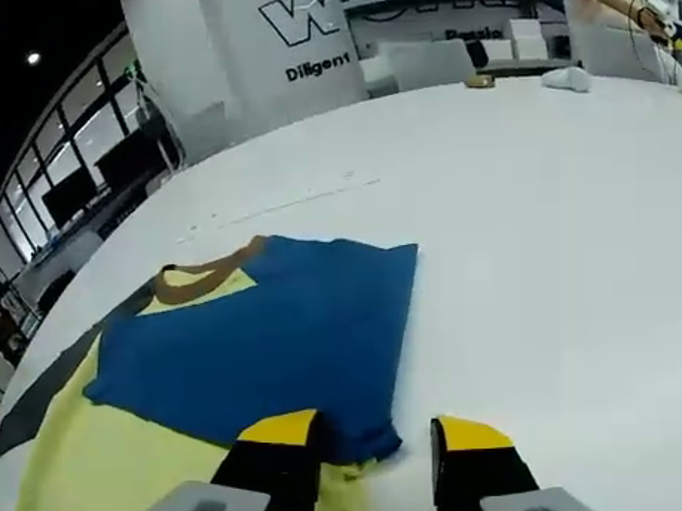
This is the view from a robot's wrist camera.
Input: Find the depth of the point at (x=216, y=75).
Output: It's 192.2 cm away.
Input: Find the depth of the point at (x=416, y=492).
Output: It's 9.4 cm away.
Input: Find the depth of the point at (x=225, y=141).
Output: It's 206.9 cm away.
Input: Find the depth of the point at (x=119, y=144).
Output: It's 251.1 cm away.
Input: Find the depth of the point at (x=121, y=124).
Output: It's 270.7 cm away.
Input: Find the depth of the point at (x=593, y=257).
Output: It's 15.1 cm away.
